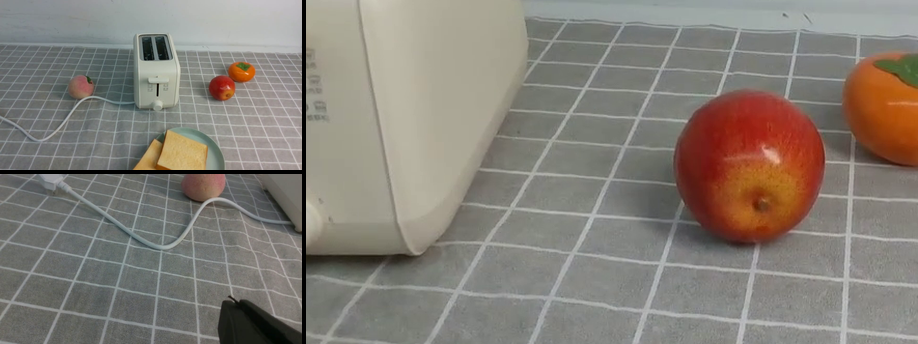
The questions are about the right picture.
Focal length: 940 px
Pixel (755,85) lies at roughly 64.8 cm from the camera.
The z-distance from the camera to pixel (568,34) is 75.4 cm.
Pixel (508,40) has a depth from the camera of 58.5 cm.
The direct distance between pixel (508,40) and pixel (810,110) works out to 20.0 cm.
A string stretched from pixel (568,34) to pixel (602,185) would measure 23.2 cm.
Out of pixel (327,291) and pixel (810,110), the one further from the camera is pixel (810,110).
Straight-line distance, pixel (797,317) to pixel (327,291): 23.5 cm.
